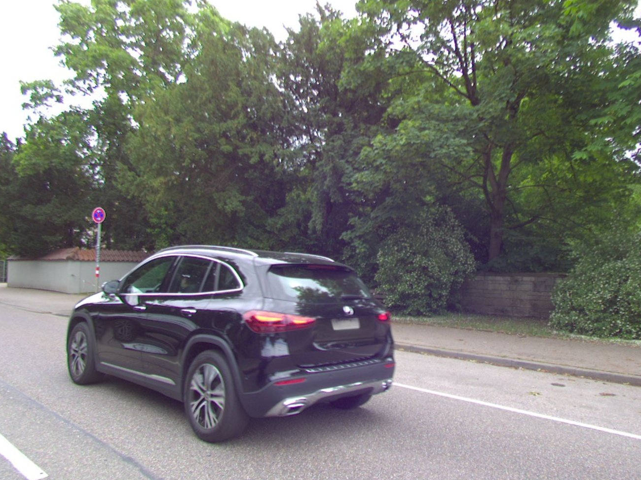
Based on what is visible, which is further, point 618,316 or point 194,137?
point 194,137

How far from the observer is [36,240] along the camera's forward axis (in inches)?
958

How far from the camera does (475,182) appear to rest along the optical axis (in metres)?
15.6

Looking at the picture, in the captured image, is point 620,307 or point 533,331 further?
point 533,331

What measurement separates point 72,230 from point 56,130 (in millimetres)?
7589

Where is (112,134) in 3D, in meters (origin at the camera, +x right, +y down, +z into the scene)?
(-9.81, -4.89, 24.29)

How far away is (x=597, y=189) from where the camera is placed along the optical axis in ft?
50.7

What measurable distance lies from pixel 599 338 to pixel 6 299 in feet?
68.1

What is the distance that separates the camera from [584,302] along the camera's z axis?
10.2m

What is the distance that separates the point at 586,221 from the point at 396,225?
6366mm

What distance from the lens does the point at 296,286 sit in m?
3.60

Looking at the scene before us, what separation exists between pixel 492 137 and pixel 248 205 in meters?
8.84

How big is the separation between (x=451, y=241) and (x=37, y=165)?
18.1m

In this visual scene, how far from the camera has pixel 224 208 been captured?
15.9 m

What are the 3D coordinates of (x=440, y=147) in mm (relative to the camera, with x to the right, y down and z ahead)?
(2498, -1873, 10043)

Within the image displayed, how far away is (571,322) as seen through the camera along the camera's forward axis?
10.5m

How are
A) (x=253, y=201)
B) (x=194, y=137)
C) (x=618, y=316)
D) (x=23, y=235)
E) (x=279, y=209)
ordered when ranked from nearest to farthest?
(x=618, y=316) < (x=194, y=137) < (x=253, y=201) < (x=279, y=209) < (x=23, y=235)

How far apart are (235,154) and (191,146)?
9.58 feet

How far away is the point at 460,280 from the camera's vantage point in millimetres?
13698

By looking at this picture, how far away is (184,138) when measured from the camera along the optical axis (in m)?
15.0

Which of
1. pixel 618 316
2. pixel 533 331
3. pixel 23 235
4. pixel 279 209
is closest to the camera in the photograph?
pixel 618 316

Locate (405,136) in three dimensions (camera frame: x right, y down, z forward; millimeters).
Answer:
(1740, -2041, 9844)

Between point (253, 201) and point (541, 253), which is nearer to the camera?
point (541, 253)
